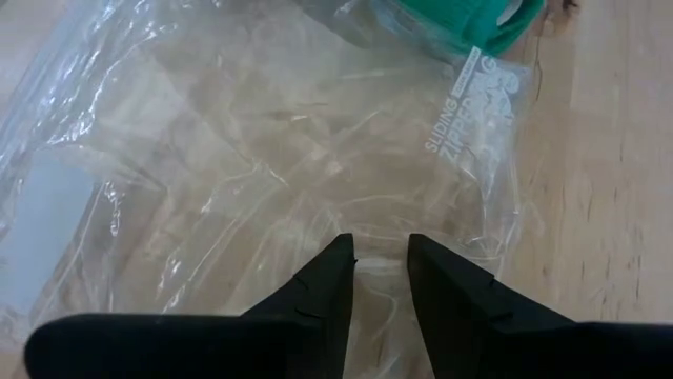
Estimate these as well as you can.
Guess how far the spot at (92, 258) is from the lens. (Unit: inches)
around 4.5 in
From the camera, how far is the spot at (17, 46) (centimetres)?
around 14.8 cm
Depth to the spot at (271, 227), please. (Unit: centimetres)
around 11.7 cm
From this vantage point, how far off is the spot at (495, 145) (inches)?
around 5.0 in
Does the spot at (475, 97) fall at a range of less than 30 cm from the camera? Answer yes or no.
yes
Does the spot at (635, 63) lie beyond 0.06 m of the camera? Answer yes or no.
yes
